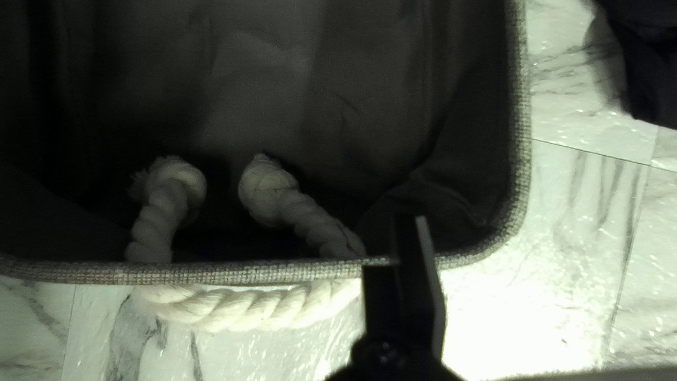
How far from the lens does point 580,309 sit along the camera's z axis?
36.0 centimetres

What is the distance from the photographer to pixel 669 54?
0.33 metres

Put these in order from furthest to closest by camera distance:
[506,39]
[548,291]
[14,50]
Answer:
[548,291] → [14,50] → [506,39]

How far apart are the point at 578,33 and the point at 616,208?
0.344 feet

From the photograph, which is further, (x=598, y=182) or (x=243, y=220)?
(x=598, y=182)

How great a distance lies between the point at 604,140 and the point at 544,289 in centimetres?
9.4

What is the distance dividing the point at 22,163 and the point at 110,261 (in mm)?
78

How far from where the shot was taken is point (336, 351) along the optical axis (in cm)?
33.4

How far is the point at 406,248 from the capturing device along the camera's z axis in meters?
0.12

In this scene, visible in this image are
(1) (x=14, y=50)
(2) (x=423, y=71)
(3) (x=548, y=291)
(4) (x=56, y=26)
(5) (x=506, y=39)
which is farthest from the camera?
(3) (x=548, y=291)

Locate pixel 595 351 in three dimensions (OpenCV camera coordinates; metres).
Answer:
(0.158, 0.099, 0.362)

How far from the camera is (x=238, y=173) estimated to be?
316mm

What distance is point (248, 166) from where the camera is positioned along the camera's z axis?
30.2cm

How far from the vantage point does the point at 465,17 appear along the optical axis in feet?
0.95

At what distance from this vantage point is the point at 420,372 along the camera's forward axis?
9.5 cm

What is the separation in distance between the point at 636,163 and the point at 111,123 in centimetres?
29.8

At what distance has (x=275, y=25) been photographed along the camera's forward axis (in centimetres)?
32.0

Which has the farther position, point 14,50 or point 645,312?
point 645,312

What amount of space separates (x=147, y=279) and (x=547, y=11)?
26.9 cm

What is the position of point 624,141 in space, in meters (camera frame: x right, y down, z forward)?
(0.170, -0.029, 0.361)

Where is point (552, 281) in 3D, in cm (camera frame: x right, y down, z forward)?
(12.8, 5.4, 35.6)

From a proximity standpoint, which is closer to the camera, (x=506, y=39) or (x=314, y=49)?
(x=506, y=39)

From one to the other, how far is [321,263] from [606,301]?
0.24m
